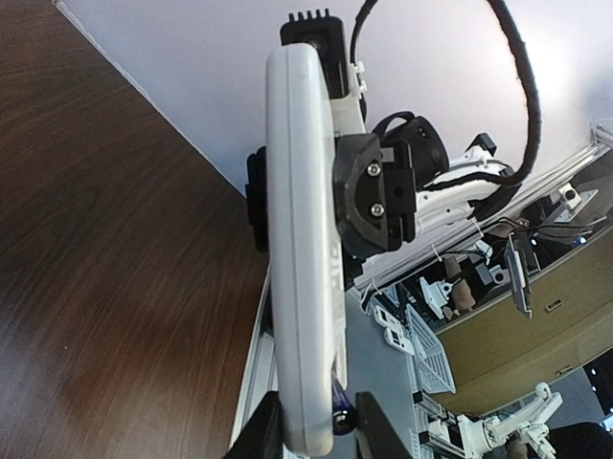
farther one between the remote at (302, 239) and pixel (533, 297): pixel (533, 297)
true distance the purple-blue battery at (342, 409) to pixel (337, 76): 15.9 cm
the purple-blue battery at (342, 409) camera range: 8.2 cm
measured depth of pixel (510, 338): 229.7 cm
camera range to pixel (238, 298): 44.3 cm
